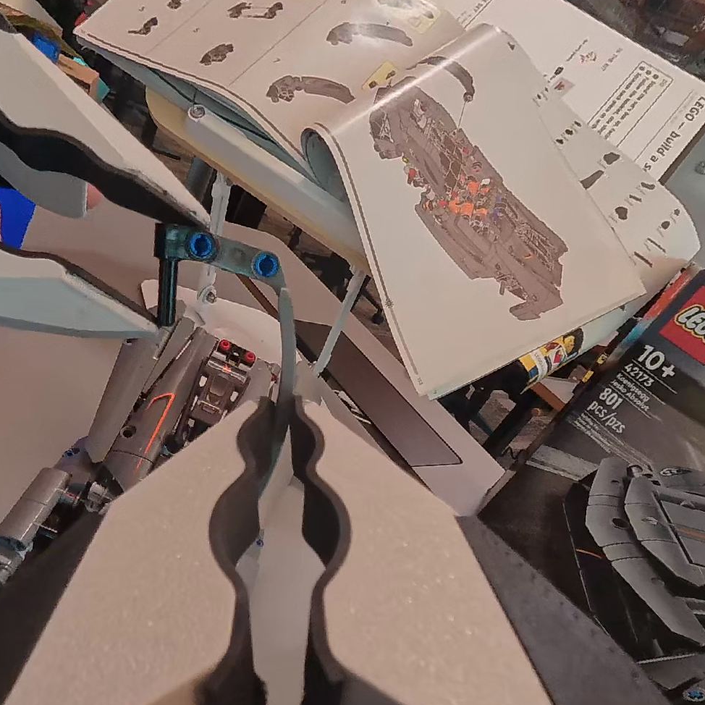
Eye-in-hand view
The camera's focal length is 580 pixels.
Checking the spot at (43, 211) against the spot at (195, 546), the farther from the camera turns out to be the spot at (43, 211).
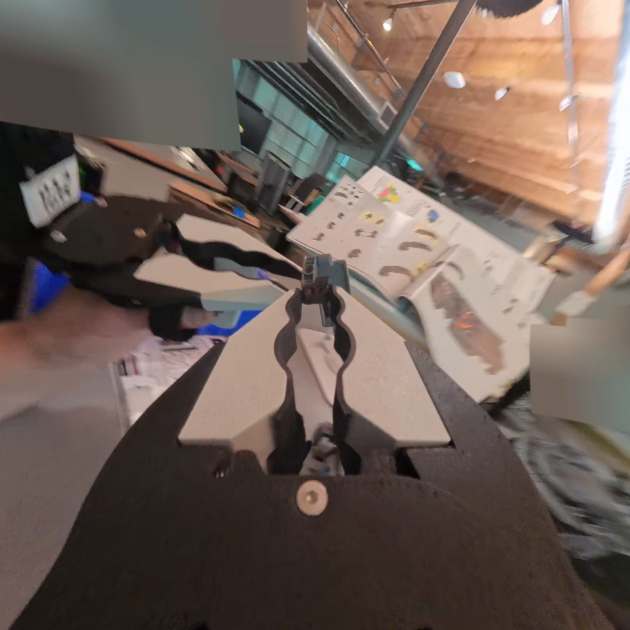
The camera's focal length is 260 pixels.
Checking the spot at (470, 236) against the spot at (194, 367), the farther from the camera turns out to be the spot at (470, 236).
